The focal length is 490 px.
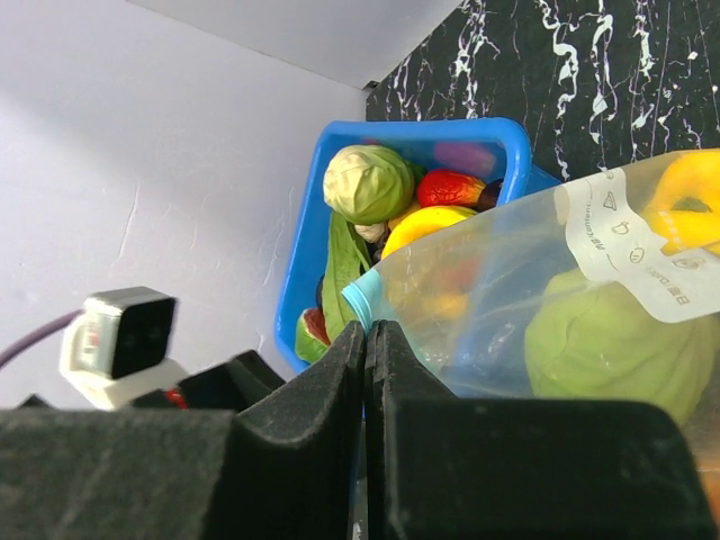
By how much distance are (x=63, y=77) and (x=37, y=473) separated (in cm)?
74.3

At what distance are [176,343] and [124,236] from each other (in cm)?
14.9

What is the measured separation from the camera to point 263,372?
0.305m

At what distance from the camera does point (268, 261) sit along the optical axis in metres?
0.721

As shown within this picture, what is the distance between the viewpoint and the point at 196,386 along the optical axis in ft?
0.914

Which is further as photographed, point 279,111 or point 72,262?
point 279,111

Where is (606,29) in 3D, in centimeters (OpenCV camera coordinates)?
(22.2, -21.6, 42.2)

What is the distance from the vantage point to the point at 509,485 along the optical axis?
0.098ft

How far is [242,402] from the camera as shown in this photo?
29.2 cm

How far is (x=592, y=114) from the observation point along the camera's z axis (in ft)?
1.386

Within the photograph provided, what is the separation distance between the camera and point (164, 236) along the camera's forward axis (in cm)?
65.9

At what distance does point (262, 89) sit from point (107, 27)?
0.215 metres

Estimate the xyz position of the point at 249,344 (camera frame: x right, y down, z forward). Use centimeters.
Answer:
(-15.1, 10.3, 68.3)

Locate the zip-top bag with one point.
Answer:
[548, 326]

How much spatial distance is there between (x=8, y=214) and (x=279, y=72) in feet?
1.405

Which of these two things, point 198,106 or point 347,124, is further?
point 198,106

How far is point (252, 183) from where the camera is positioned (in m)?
0.732

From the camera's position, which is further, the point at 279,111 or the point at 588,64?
the point at 279,111
